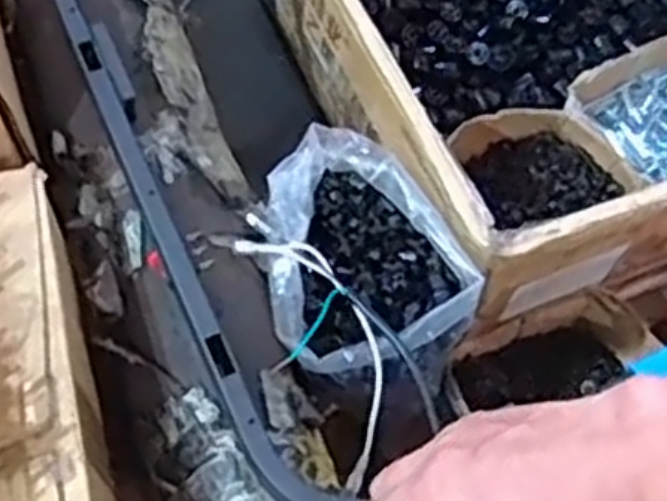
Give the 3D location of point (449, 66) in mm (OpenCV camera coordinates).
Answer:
(107, -171, 909)

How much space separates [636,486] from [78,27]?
472 mm

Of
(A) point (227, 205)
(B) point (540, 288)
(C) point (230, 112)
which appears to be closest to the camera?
(A) point (227, 205)

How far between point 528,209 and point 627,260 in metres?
0.089

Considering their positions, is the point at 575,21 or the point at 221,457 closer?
the point at 221,457

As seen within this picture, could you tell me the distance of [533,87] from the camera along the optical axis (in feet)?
2.988

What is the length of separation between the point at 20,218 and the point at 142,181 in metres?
0.082

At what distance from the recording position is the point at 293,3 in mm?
889

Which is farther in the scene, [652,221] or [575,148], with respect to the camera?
[575,148]

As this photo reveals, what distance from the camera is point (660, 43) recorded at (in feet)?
3.027

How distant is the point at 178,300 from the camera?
63.0 centimetres

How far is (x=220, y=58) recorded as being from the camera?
106.4 centimetres

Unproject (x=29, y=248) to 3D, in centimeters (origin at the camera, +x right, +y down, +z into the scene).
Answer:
(-18.5, -0.2, 59.7)

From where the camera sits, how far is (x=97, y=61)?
68.2 cm

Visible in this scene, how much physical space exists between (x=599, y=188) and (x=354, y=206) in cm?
23.7

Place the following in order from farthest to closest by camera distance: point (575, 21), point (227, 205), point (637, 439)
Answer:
1. point (575, 21)
2. point (227, 205)
3. point (637, 439)

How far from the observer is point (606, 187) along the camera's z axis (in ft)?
2.789

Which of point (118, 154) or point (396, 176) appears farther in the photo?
point (396, 176)

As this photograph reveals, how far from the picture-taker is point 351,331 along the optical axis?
69.9cm

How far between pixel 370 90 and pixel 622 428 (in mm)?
386

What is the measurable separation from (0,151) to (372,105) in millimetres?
294

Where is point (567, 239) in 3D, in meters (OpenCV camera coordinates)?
(0.165, -0.009, 0.712)

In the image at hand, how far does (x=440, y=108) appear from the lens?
0.894m
